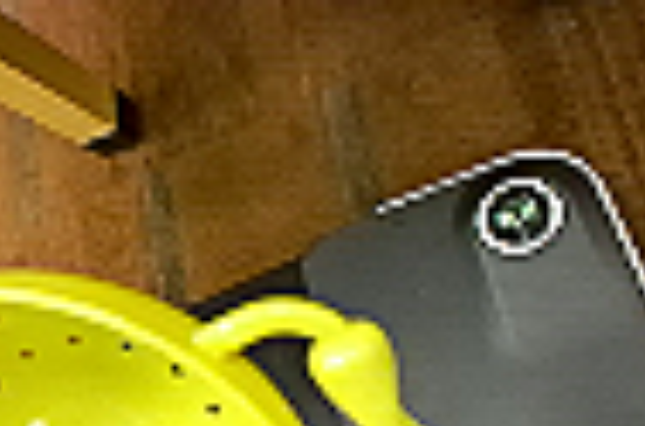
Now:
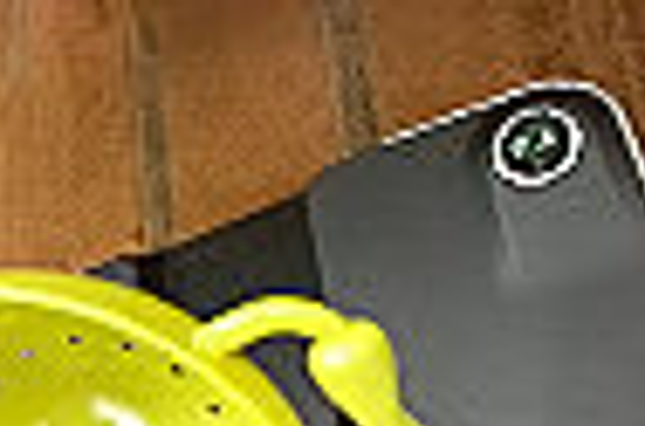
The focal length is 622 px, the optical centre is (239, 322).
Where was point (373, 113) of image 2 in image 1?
hidden
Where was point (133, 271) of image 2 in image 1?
out of view
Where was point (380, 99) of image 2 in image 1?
hidden
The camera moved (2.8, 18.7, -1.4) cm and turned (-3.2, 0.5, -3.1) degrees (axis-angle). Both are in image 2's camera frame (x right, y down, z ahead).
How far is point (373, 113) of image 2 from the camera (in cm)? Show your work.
Same point in image 1: hidden, so can't triangulate
Depth ≈ 78.1 cm
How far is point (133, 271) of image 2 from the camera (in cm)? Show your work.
Same point in image 1: out of view, so can't triangulate
Depth ≈ 63.0 cm
